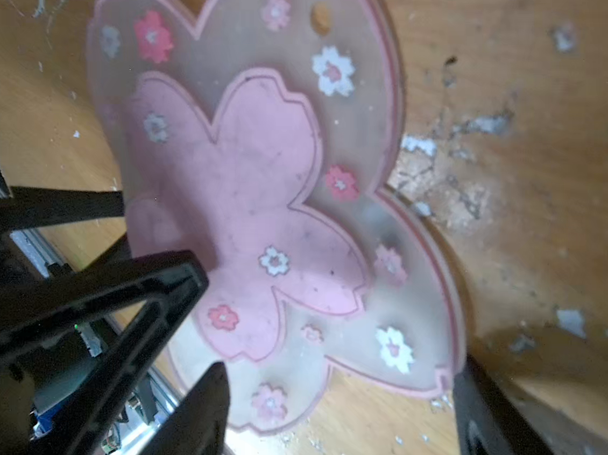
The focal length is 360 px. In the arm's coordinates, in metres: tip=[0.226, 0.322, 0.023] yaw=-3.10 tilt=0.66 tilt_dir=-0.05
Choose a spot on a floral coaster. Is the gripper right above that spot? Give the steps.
Floral coaster: pixel (249, 100)
Where the gripper would land: (369, 334)
Offset right in the image ≈ -0.043 m
Offset up in the image ≈ 0.061 m
Image right, in the arm's axes = (cos(yaw), sin(yaw)) = (cos(-3.10), sin(-3.10)) = (-0.999, -0.042)
Image up, in the arm's axes = (-sin(yaw), cos(yaw)) = (0.042, -0.999)
Move = offset right · image right + offset up · image up = -0.043 · (-0.999, -0.042) + 0.061 · (0.042, -0.999) = (0.046, -0.059) m
New position = tip + move = (0.226, 0.322) + (0.046, -0.059) = (0.272, 0.263) m
Length of the move = √(0.046² + (-0.059)²) = 0.075 m
Lined up (within 0.02 m)? 0.075 ≥ 0.02, so no
